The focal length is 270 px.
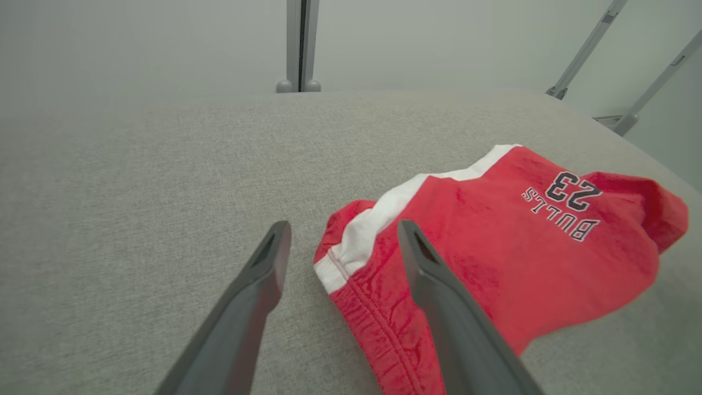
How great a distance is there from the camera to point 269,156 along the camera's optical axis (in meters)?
0.250

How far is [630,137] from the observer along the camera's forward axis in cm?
95.6

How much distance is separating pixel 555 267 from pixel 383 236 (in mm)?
122

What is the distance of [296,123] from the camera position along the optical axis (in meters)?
0.300

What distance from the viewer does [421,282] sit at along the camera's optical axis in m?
0.082

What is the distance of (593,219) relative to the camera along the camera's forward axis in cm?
21.3

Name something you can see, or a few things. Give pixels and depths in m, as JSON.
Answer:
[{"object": "garment", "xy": [493, 241], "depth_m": 0.167}]

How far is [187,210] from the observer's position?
0.195 m

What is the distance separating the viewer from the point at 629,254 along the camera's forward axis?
190 millimetres

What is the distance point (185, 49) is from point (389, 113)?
0.466m

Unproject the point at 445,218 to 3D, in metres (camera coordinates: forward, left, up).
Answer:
(0.171, -0.060, -0.006)

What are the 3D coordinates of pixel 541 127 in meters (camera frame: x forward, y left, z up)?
(0.416, -0.298, 0.129)

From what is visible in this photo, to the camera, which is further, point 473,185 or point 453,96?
point 453,96

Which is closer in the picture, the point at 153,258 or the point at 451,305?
the point at 451,305

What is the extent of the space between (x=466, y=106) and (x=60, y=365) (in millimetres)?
501

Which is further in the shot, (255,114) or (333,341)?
(255,114)

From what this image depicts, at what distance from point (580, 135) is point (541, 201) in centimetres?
31.4

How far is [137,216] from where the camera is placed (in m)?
0.186
